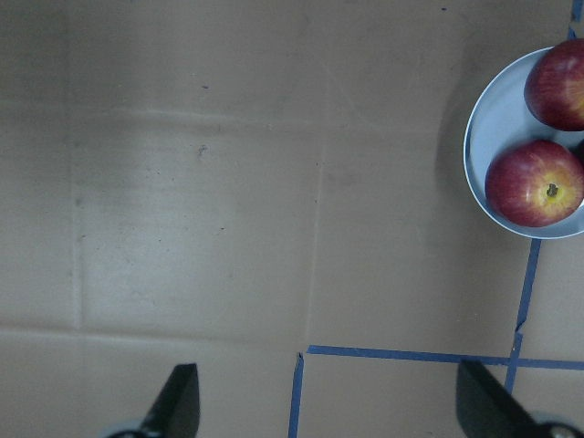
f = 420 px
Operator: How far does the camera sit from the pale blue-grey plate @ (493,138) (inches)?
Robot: 16.4
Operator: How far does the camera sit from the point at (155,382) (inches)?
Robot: 18.6
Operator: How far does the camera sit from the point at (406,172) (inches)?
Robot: 16.9
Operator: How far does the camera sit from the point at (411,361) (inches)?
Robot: 18.5
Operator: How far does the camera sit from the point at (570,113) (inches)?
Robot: 14.0
